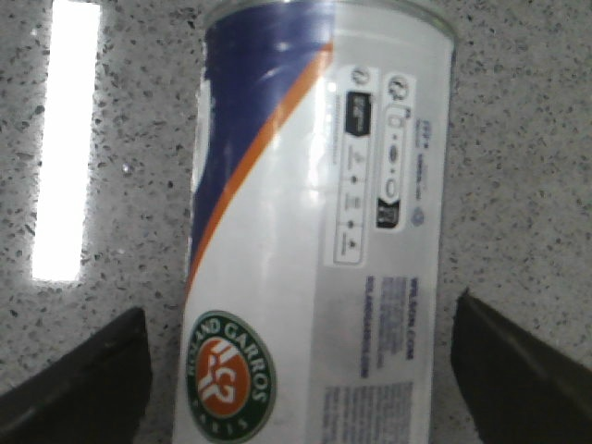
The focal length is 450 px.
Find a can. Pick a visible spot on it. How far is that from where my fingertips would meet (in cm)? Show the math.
Where the fingertips would meet: pixel (304, 336), depth ≈ 11.7 cm
Can: pixel (314, 213), depth ≈ 9.5 cm
Ahead = object depth - fingertip depth = 9.5 - 11.7 = -2.2 cm
Right of the fingertips ≈ 0.2 cm
Down from the fingertips ≈ -3.2 cm
Distance = √(ahead² + right² + down²) = √((-2.2)² + 0.2² + (-3.2)²) = 3.9 cm
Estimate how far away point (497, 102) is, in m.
0.19
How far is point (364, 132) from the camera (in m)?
0.10
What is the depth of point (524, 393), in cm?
8.4
